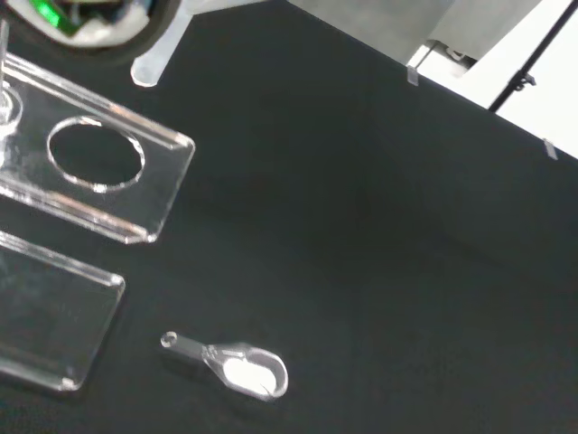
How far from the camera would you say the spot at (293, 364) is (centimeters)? 47.5 cm
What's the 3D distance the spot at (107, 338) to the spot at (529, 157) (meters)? 0.731 m
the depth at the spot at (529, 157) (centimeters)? 89.3 cm
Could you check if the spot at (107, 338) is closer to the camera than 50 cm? Yes
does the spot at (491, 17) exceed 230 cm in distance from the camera No
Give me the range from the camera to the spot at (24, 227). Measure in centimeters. 43.2 cm
